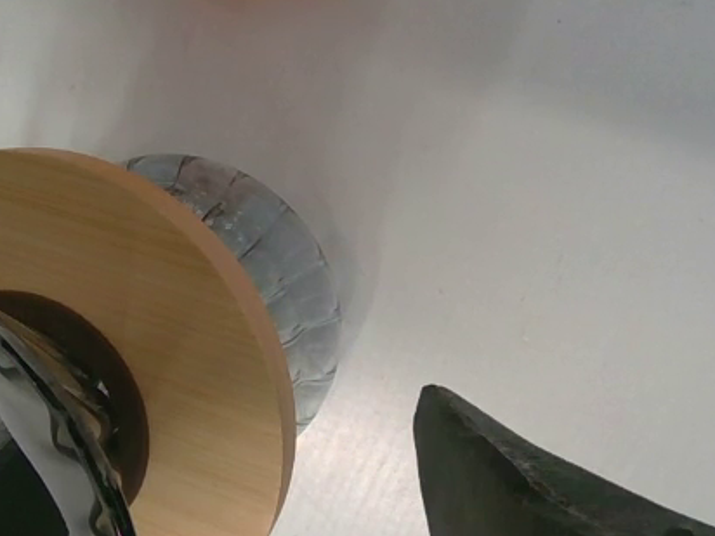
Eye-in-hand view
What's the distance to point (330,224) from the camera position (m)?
approx. 0.251 meters

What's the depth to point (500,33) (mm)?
approx. 231 millimeters

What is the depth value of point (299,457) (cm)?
approx. 26.9 centimeters

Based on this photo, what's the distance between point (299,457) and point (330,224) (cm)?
approx. 8.6 centimeters

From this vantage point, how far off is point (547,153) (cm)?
approx. 23.6 centimeters

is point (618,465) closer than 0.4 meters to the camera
yes

